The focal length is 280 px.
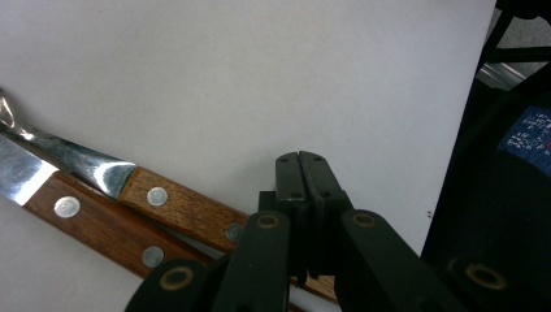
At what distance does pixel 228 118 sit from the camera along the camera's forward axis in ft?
0.376

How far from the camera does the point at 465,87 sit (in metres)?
0.150

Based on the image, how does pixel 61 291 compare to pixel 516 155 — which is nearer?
pixel 61 291

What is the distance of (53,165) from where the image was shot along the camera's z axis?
0.089 m

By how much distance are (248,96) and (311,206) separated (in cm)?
6.2

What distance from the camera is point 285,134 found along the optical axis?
0.119m

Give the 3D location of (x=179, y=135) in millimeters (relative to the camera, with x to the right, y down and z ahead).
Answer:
(-37, -8, 108)

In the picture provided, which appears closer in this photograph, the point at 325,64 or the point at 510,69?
the point at 325,64

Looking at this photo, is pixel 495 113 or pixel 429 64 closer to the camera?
pixel 429 64

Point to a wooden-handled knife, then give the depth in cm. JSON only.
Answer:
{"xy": [98, 225], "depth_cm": 8.6}

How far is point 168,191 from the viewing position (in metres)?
0.096

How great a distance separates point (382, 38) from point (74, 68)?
13.9cm

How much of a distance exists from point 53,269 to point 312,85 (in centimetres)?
11.7

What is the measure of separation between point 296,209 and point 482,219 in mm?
145

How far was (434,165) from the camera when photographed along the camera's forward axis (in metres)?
0.133

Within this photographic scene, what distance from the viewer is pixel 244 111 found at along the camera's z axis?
11.7 cm

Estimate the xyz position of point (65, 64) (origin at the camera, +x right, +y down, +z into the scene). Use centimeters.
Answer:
(-7.9, -3.5, 10.5)

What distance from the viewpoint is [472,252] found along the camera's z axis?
0.155 metres
